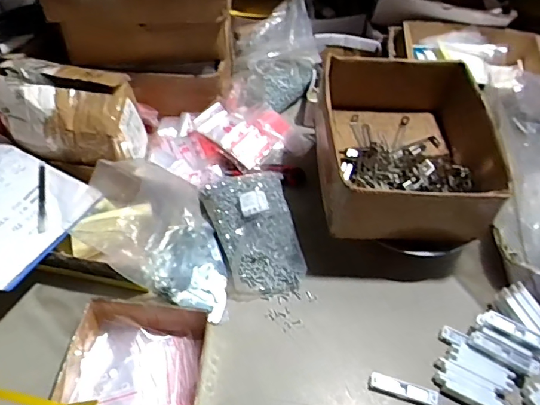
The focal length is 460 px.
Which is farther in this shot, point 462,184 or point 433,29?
point 433,29

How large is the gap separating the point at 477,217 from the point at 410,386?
0.901 feet

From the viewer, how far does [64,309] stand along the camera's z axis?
696 mm

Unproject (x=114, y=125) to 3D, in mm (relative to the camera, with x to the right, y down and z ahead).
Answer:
(-252, -125, 752)

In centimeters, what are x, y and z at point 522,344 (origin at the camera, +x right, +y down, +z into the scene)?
(36.2, 20.4, 66.1)

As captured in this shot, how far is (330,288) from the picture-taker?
29.15 inches

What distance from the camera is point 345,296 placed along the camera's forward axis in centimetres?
72.9

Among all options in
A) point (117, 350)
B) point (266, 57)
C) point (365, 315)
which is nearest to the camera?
point (117, 350)

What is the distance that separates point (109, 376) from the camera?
1.989ft

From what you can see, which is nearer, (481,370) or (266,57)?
(481,370)

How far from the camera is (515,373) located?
2.172ft

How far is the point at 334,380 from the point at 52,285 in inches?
18.24

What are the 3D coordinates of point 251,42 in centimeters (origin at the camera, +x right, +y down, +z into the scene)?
(-3.8, -32.7, 97.0)

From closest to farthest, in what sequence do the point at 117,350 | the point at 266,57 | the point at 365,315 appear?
the point at 117,350
the point at 365,315
the point at 266,57

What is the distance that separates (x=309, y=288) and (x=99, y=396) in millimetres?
351

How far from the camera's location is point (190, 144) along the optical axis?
0.89 metres

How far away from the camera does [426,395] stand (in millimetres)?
646

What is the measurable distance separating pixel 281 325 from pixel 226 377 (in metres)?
0.12

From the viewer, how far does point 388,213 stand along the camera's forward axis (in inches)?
26.96

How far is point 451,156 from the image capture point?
84.6cm

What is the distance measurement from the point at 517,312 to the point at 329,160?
1.221ft

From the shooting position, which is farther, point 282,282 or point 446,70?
point 446,70

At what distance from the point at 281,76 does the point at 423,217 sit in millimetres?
450
